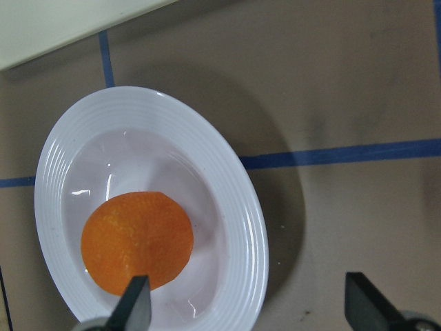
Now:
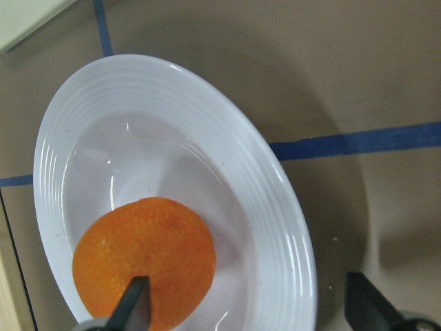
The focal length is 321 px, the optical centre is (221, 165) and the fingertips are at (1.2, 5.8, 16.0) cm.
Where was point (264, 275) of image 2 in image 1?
[232, 251]
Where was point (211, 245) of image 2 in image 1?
[191, 229]
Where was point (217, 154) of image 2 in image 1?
[200, 162]
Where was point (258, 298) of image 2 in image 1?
[227, 270]
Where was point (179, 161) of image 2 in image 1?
[166, 166]
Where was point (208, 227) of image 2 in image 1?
[188, 217]
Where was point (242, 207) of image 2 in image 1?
[217, 202]
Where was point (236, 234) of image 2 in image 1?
[210, 222]
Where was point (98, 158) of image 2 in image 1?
[97, 162]
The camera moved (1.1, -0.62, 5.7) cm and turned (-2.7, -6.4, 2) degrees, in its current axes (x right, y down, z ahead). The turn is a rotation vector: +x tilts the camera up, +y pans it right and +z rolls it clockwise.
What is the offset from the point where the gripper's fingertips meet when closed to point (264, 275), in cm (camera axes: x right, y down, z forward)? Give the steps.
Same point in image 1: (232, 251)
Lens distortion: small
Without the rotation = (232, 251) rotated by (2.7, 6.4, -2) degrees = (271, 235)
Disparity in y = 235 - 275 = -40 px
Pixels from centre = 235 - 165 = 70 px
Depth = (focal length · move down - pixels from centre · move ahead) / disparity = (321 · (-0.62) - 70 · 5.7) / (-40) = (-199.02 - 399) / (-40) = -598.02 / (-40) = 15.0 cm
Right of the camera = (x - centre x) · depth / focal length = (264 - 221) · 15.0 / 321 = 2.0 cm
Down from the camera = (y - centre y) · depth / focal length = (275 - 165) · 15.0 / 321 = 5.1 cm
Offset = (right, down, depth) - fingertips = (2.0, 5.1, 15.0) - (1.2, 5.8, 16.0) = (0.8, -0.7, -1.0) cm
If I closed now, would that point be between the fingertips? yes
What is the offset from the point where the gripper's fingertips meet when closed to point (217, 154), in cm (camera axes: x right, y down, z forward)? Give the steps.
Same point in image 1: (200, 162)
Lens distortion: small
Without the rotation = (200, 162) rotated by (2.7, 6.4, -2) degrees = (236, 147)
Disparity in x = 236 - 217 = 19 px
Pixels from centre = 236 - 221 = 15 px
Depth = (focal length · move right - pixels from centre · move ahead) / disparity = (321 · 1.1 - 15 · 5.7) / 19 = (353.1 - 85.5) / 19 = 267.6 / 19 = 14.1 cm
Right of the camera = (x - centre x) · depth / focal length = (217 - 221) · 14.1 / 321 = -0.2 cm
Down from the camera = (y - centre y) · depth / focal length = (154 - 165) · 14.1 / 321 = -0.5 cm
Offset = (right, down, depth) - fingertips = (-0.2, -0.5, 14.1) - (1.2, 5.8, 16.0) = (-1.4, -6.3, -1.9) cm
If I closed now, would that point be between the fingertips? no
